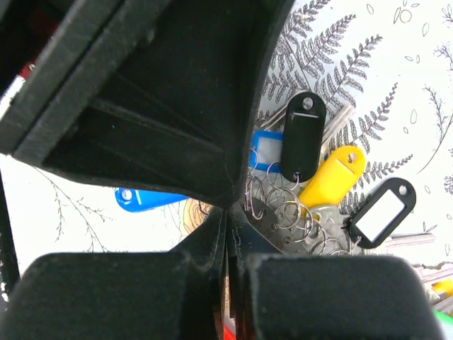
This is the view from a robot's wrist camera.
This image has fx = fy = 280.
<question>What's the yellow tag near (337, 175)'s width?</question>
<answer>about 2.1 centimeters</answer>
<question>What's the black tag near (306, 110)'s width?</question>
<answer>about 2.0 centimeters</answer>
